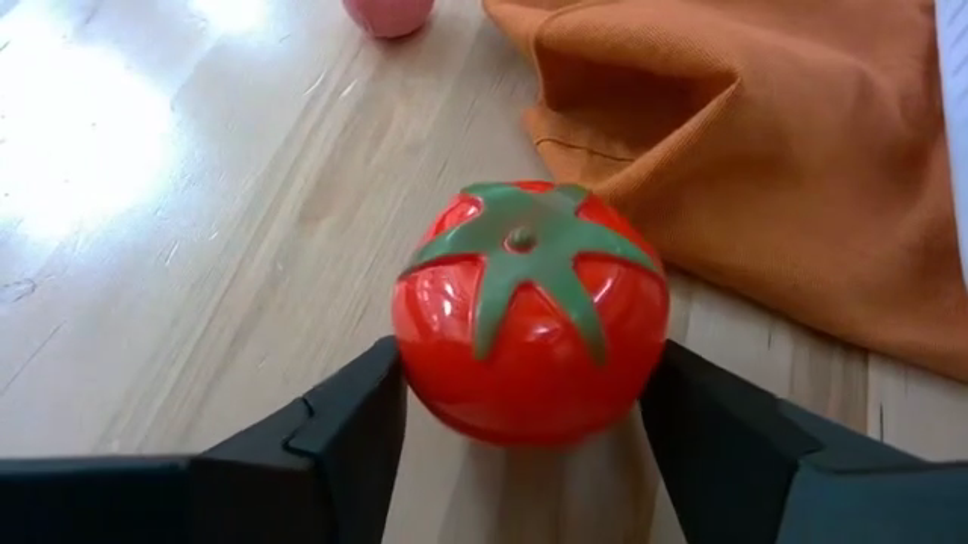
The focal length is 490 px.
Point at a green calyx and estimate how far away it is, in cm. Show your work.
Position in the image: (530, 234)
Edge pixels: (476, 216), (606, 353)
Span in the image = sqrt((606 - 476)^2 + (353 - 216)^2) = 189 px
Physical span: about 3.3 cm
Distance from the camera = focal length * physical span / span in the image = 490 * 3.3 / 189 = 8.6 cm
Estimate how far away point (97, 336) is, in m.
0.131
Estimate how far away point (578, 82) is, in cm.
14.1
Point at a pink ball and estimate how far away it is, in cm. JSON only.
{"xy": [395, 24], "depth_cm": 16.4}
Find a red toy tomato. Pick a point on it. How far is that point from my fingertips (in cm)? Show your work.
Where the fingertips would meet: pixel (532, 362), depth: about 11.0 cm
Red toy tomato: pixel (533, 293), depth: about 7.8 cm
Ahead = object depth - fingertip depth = 7.8 - 11.0 = -3.2 cm
Right of the fingertips: about -0.3 cm
Down from the fingertips: about -1.6 cm
Total distance = sqrt(ahead^2 + right^2 + down^2) = sqrt((-3.2)^2 + (-0.3)^2 + (-1.6)^2) = 3.6 cm
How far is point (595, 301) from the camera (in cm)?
7.8
